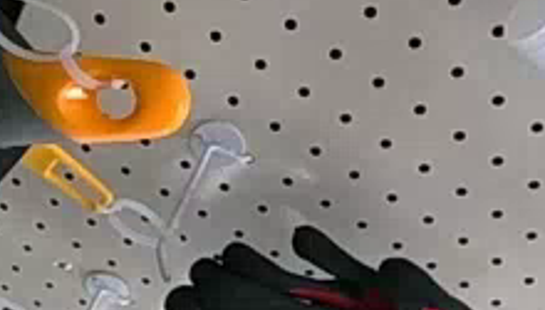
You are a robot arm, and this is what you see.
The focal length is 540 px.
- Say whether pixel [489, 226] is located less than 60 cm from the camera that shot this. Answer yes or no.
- yes
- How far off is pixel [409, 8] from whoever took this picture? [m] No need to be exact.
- It's about 0.27 m away.
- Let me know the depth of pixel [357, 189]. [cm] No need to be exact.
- It's about 34 cm away.
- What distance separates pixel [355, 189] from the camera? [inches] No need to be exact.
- That's 13 in.
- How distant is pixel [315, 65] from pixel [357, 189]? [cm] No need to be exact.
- Around 9 cm.
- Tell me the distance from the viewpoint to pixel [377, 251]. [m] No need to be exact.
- About 0.37 m from the camera.
